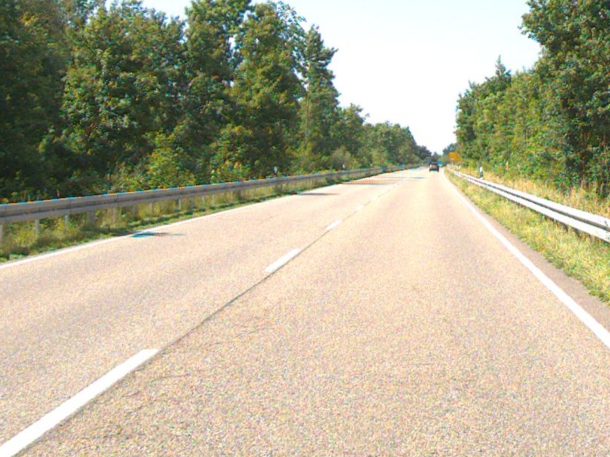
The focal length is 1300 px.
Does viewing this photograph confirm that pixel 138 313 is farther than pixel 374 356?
Yes

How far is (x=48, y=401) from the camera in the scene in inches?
342

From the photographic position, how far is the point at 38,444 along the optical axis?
7405mm

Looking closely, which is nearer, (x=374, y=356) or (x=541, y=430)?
(x=541, y=430)

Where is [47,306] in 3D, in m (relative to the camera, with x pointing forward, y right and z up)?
(14.39, -2.73, -0.79)

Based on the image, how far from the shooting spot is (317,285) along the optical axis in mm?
16665

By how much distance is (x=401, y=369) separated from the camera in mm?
9829

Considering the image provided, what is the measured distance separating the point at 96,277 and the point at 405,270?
434 cm

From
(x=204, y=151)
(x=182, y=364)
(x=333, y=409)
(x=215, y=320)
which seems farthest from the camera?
(x=204, y=151)

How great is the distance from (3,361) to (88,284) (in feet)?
21.2

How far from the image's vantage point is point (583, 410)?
322 inches

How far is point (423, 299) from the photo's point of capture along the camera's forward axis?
15.0 m

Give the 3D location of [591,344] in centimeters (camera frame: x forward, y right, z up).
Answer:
(1110, 248, -96)

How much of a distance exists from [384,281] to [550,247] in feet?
16.5

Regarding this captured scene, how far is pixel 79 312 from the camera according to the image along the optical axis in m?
13.9

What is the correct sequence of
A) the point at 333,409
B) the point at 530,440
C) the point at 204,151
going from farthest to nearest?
the point at 204,151
the point at 333,409
the point at 530,440

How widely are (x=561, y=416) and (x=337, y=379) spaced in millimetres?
1854

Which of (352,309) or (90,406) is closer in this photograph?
(90,406)

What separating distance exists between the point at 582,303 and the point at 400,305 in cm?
204

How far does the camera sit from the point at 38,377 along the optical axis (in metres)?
9.66

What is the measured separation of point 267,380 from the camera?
936cm

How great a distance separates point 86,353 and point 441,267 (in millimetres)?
9452

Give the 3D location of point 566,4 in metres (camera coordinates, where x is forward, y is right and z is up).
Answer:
(44.42, 9.08, 7.44)
